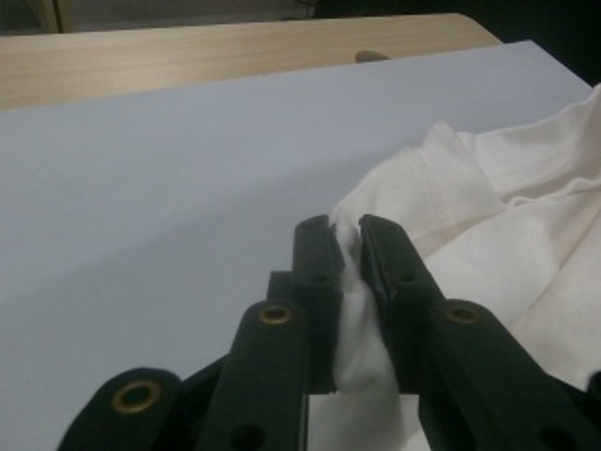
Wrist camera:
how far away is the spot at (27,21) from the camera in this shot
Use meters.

Roughly 1.266 meters from the viewpoint.

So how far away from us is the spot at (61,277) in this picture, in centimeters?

The depth is 17.4 centimeters.

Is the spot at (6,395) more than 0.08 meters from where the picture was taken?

yes

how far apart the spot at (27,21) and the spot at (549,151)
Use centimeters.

They're about 156.5 centimeters apart.

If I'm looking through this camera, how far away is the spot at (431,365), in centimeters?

6.7 centimeters from the camera.

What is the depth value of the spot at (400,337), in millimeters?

The camera is 76 millimeters from the spot at (400,337).

